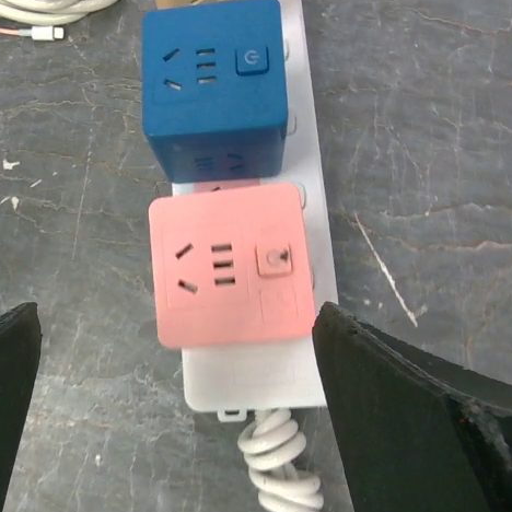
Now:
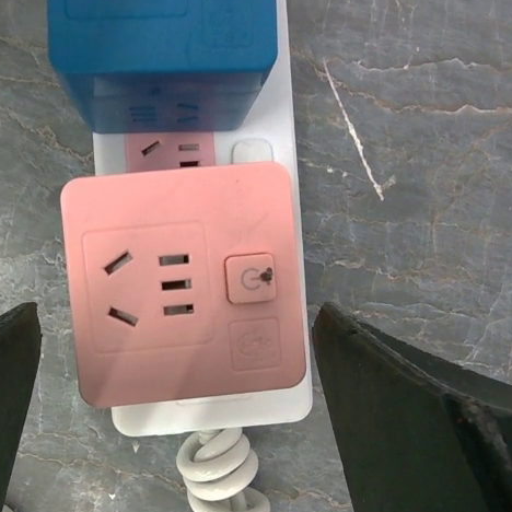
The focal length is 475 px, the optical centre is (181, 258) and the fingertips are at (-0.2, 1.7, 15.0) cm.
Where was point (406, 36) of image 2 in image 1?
[425, 189]
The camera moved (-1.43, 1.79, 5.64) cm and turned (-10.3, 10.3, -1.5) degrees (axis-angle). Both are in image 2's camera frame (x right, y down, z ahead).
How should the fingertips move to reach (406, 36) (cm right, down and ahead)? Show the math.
Same point in image 1: (425, 189)
Lens distortion: small
Without the rotation = (425, 189) rotated by (10.3, -10.3, 1.5) degrees = (335, 112)
Shift in y = 112 − 36 = 76 px
Pixels from centre = 112 − 258 = -146 px
Depth = (focal length × move down − pixels from centre × move ahead) ÷ shift = (475 × 1.79 − (-146) × 5.64) ÷ 76 = (850.25 − (-823.44)) ÷ 76 = 1673.69 ÷ 76 = 22.0 cm
Right of the camera = (x − centre x) × depth ÷ focal length = (406 − 181) × 22.0 ÷ 475 = 10.4 cm
Down from the camera = (y − centre y) × depth ÷ focal length = (36 − 258) × 22.0 ÷ 475 = -10.3 cm
Offset = (right, down, depth) − fingertips = (10.4, -10.3, 22.0) − (-0.2, 1.7, 15.0) = (10.6, -12.0, 7.0) cm
Between the fingers? no
